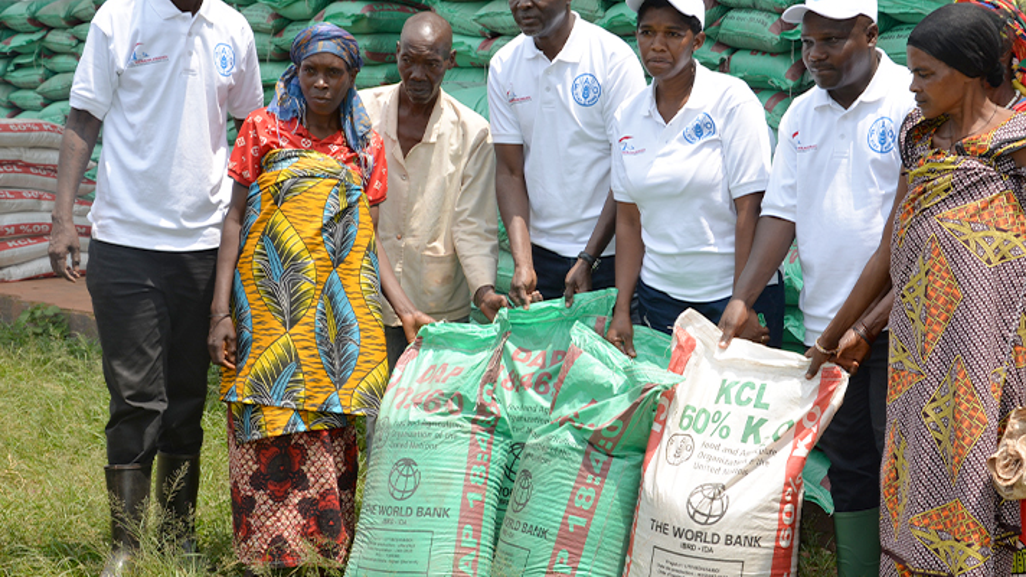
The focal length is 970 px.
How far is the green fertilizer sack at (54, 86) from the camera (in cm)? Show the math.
Edges: (36, 88), (71, 88)
Physical size ≈ 26.6 cm
Apparent size = 71 − 36 = 35 px
Distance from the camera = focal length × physical size ÷ apparent size = 970 × 26.6 ÷ 35 = 737.2 cm
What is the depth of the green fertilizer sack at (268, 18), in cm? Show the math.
Edges: (244, 7), (278, 31)
Physical size ≈ 24.9 cm
Apparent size = √((278 − 244)² + (31 − 7)²) = 42 px
Distance from the camera = focal length × physical size ÷ apparent size = 970 × 24.9 ÷ 42 = 575.1 cm
